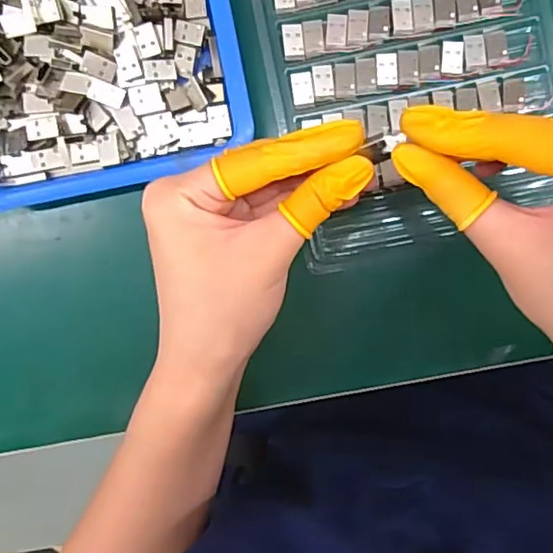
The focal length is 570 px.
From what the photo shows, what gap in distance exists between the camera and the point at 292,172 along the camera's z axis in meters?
0.228

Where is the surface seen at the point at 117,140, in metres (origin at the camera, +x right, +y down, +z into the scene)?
(-0.087, -0.079, 0.328)

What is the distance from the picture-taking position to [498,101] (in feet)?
0.990

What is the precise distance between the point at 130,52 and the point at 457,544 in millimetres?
293

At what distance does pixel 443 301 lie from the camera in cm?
32.9

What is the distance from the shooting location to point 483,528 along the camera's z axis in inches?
8.94

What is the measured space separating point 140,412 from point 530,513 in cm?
17.4

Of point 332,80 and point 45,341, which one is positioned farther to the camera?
point 45,341

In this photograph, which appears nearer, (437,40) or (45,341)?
(437,40)

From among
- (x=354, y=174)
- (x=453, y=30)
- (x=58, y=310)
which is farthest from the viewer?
(x=58, y=310)

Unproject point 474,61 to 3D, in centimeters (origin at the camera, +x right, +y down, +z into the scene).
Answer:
(11.4, -12.3, 30.2)

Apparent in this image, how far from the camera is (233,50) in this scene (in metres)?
0.306

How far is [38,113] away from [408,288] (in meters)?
0.235

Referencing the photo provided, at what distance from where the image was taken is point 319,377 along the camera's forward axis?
0.340m

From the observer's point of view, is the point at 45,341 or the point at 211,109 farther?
the point at 45,341

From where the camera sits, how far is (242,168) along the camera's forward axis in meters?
0.226

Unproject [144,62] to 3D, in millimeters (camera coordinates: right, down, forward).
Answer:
(-72, -122, 321)

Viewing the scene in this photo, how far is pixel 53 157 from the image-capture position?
0.338 meters

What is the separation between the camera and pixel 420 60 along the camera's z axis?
30.7cm

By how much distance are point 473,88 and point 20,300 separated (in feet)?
0.996

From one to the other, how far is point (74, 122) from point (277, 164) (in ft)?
0.525

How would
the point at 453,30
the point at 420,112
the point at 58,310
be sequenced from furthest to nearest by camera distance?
the point at 58,310, the point at 453,30, the point at 420,112
